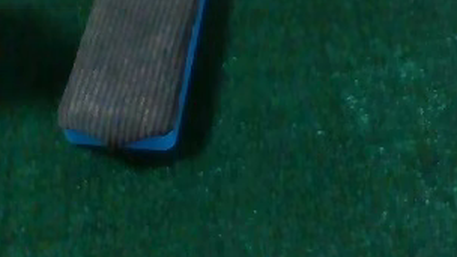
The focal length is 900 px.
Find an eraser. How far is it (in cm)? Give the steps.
Pixel: (127, 89)
Opposite edges: (81, 40), (190, 61)
Span in the image = √((190 − 81)² + (61 − 40)²) = 111 px
Physical span ≈ 5.6 cm
Depth = focal length × physical span / span in the image = 900 × 5.6 / 111 = 45.4 cm
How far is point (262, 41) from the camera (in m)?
0.483
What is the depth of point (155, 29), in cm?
45.1
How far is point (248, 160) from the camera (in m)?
0.435
